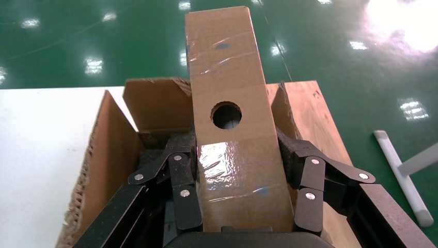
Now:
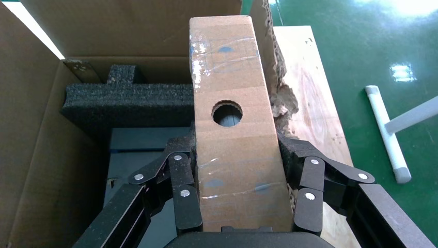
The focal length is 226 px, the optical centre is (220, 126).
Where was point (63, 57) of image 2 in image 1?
[138, 130]
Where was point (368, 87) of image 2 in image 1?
[376, 131]
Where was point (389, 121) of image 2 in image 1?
[401, 164]
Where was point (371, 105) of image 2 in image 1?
[382, 149]
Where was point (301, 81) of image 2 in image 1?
[312, 129]
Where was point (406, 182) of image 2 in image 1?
[429, 226]
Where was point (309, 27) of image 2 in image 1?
[315, 81]
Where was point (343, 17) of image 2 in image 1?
[344, 71]
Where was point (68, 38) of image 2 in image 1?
[145, 119]
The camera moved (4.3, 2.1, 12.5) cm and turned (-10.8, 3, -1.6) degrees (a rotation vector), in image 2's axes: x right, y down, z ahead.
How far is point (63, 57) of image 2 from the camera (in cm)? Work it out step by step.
Match in image 1: (138, 130)
Lens distortion: small
Corrected for the turn = (138, 130) rotated by (10.8, -3, 1.6) degrees = (123, 84)
Parallax in x = 123 - 63 = 60 px
Pixels from centre = 123 - 220 = -97 px
Depth = (focal length * move right - pixels from centre * move ahead) / parallax = (226 * 4.3 - (-97) * 12.5) / 60 = (971.8 - (-1212.5)) / 60 = 2184.3 / 60 = 36.4 cm
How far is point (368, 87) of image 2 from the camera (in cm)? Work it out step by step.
Match in image 1: (376, 131)
Lens distortion: small
Corrected for the turn = (376, 131) rotated by (10.8, -3, 1.6) degrees = (361, 93)
Parallax in x = 361 - 368 = -7 px, too small to triangulate
Estimated depth ≈ 123.2 cm
